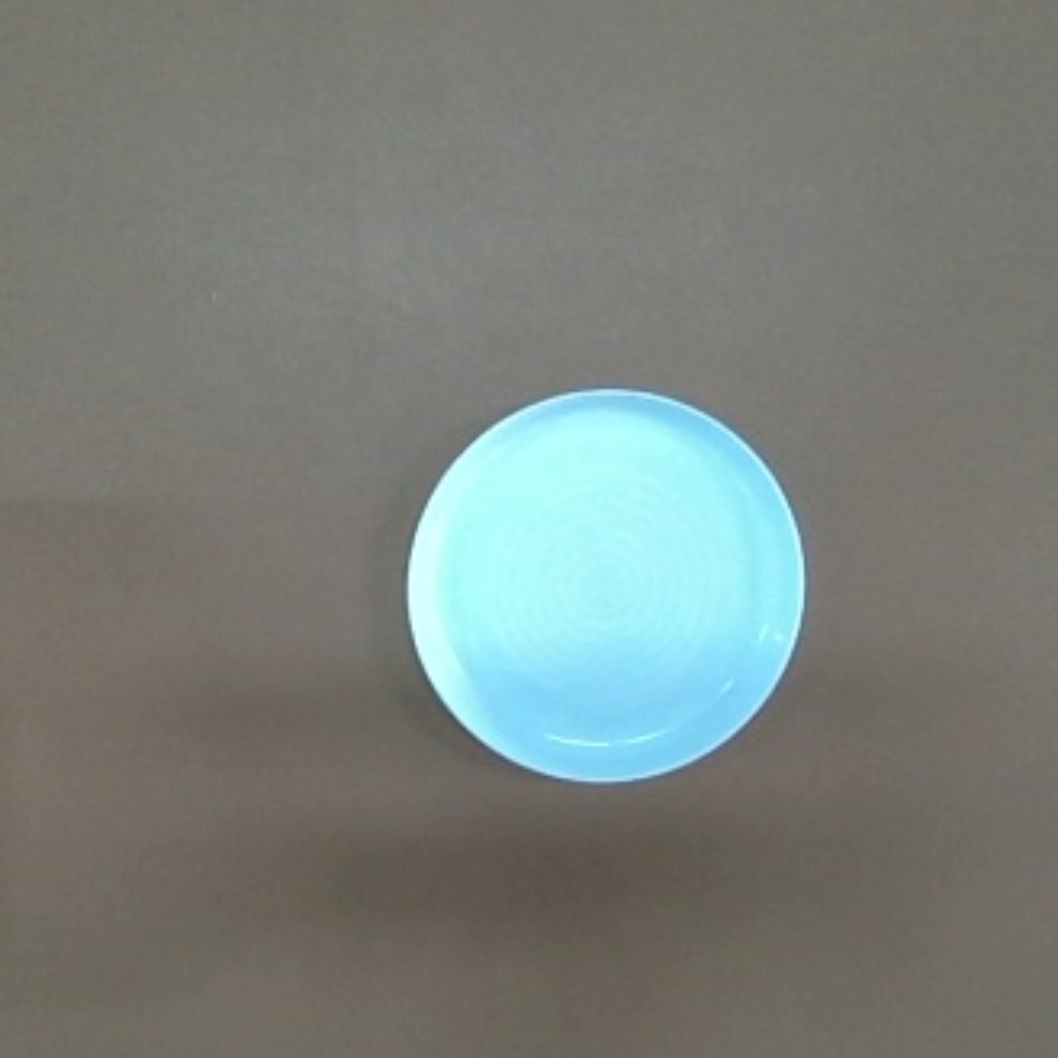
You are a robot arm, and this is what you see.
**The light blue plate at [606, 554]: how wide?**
183mm

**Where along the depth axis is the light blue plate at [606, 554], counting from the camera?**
589mm

